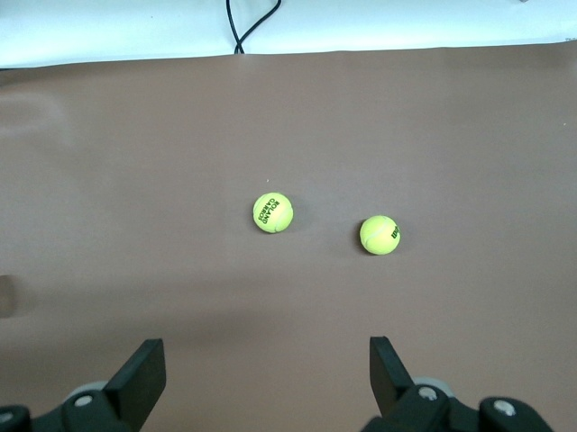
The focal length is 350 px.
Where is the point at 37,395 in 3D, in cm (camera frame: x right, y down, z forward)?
(-44.1, 31.1, 60.3)

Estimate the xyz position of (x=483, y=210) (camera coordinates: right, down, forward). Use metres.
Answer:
(0.360, -0.014, 0.646)

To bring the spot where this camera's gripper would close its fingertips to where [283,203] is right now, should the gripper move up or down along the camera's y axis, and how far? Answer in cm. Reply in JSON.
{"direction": "up", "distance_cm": 8.2}

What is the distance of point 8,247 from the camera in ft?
2.021

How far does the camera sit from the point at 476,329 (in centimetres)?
63.3

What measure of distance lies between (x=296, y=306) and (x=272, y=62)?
454mm

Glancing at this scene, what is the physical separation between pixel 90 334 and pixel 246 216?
346 mm

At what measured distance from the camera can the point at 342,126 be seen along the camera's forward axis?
2.127ft

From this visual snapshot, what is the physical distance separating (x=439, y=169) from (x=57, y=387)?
78.9 centimetres

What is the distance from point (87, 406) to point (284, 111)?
0.603 meters

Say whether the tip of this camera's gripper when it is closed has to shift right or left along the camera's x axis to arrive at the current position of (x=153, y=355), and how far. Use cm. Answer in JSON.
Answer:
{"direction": "left", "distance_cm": 4.3}

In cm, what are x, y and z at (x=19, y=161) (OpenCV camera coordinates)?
(-49.1, -10.2, 62.6)

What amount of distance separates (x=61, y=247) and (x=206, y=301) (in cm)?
27.7

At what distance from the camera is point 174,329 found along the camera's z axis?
61.7 centimetres

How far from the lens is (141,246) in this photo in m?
0.624

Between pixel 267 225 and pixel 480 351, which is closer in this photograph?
pixel 267 225

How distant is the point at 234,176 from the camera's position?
2.089ft

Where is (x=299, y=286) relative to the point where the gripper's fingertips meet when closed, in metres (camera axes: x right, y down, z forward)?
(0.027, 0.065, 0.465)

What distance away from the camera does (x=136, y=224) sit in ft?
2.054

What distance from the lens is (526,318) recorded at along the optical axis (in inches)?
25.06

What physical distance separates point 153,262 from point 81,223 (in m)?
0.148

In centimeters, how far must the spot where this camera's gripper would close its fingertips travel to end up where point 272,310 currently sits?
47.3

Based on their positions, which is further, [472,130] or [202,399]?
[472,130]

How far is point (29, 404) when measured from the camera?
0.602 metres

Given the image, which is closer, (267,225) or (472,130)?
(267,225)
